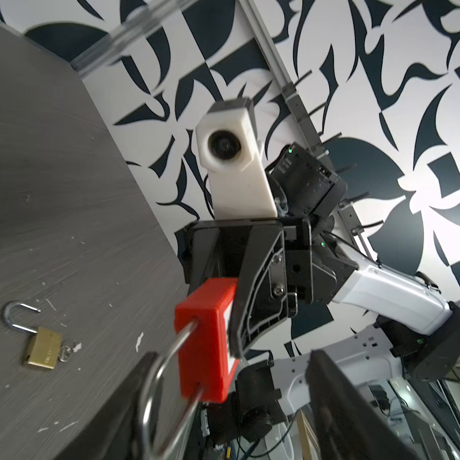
The distance from the fingertips to the red padlock near (207, 363) is 16 mm.
Lining my fingers up with the brass padlock near (46, 349) takes a sideways move of 190 mm left.
